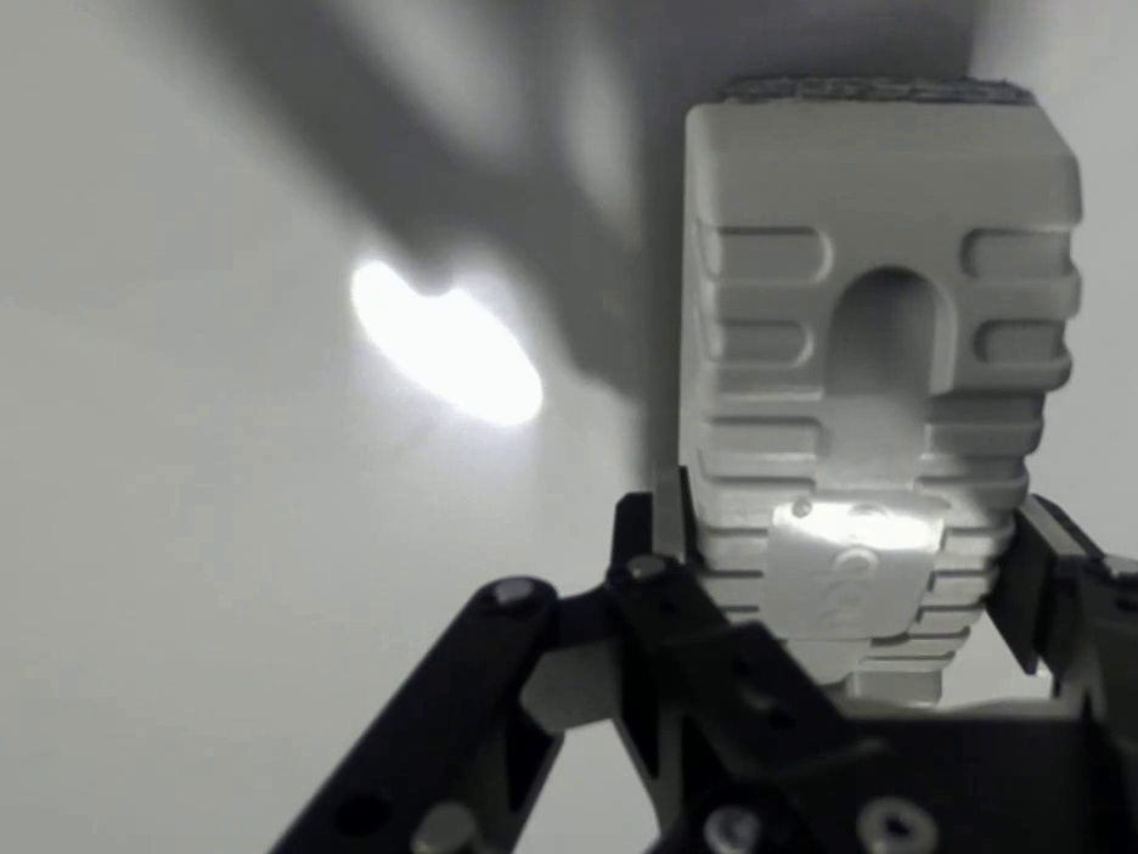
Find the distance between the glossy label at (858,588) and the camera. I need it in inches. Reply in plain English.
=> The distance between the lens and the glossy label at (858,588) is 6.1 in.
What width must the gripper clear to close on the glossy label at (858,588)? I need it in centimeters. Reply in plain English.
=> The span of the glossy label at (858,588) from edge to edge is 2.9 cm.
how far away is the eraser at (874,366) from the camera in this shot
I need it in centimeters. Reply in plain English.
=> The camera is separated from the eraser at (874,366) by 13.6 cm.
